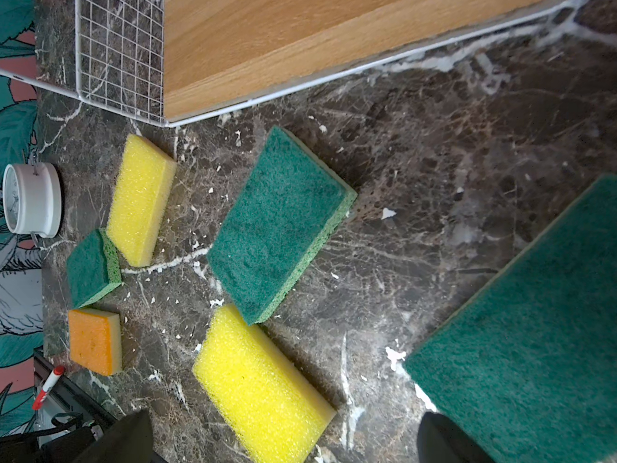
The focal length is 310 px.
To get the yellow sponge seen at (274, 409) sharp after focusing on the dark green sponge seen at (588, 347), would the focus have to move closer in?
no
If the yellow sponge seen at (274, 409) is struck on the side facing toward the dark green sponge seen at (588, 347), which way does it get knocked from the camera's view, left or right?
left
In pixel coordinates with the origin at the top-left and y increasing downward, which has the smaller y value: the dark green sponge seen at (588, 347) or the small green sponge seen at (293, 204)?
the small green sponge
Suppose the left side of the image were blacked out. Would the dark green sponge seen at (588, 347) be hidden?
no
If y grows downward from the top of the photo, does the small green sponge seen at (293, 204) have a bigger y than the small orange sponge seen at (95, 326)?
no
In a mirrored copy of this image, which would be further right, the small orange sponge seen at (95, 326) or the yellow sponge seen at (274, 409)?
the small orange sponge
